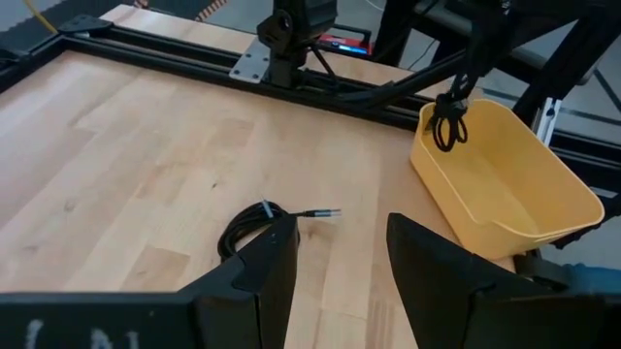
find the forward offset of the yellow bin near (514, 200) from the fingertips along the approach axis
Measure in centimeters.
about 28.7 cm

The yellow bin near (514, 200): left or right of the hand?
right

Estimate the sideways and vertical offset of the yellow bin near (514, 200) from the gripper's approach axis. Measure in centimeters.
25.9 cm to the right, then 11.6 cm down

